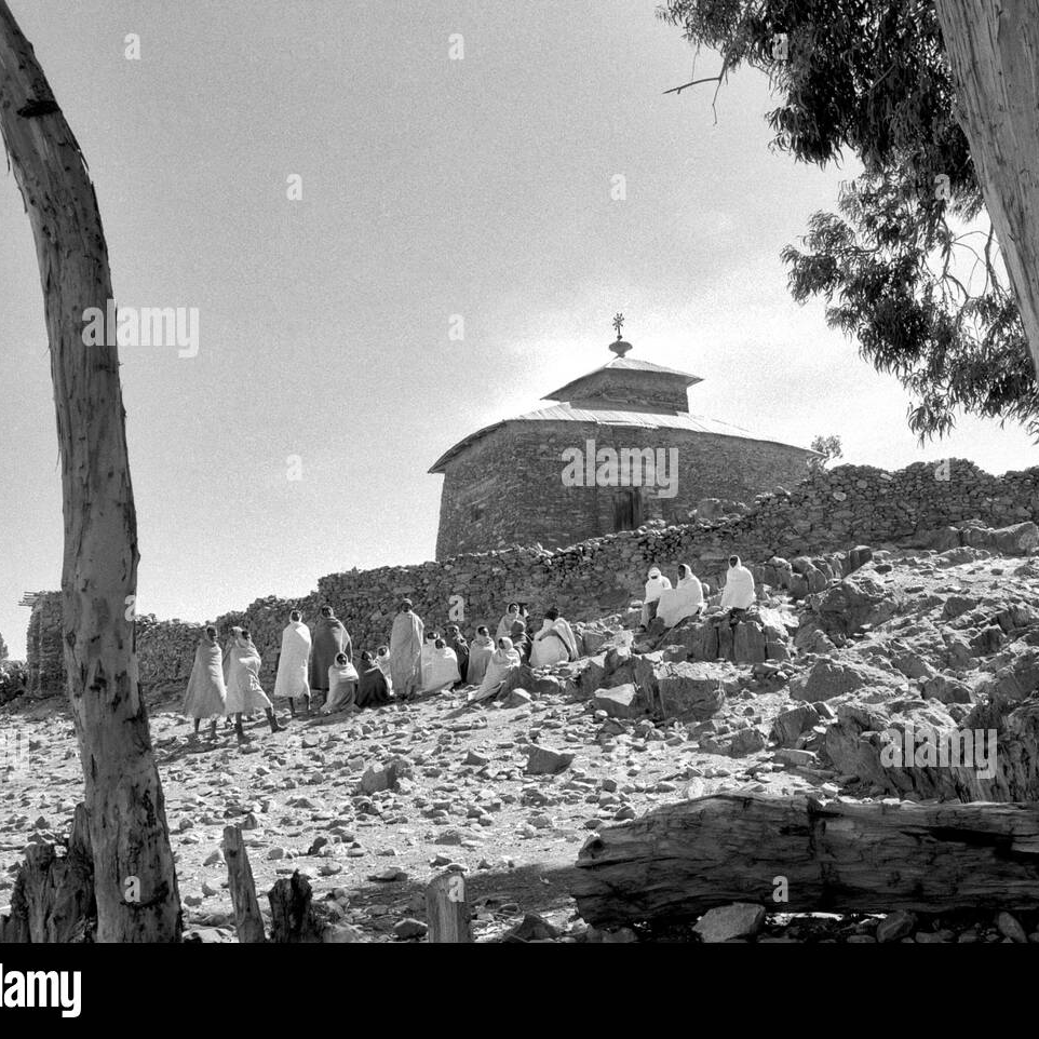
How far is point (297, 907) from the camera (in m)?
3.406
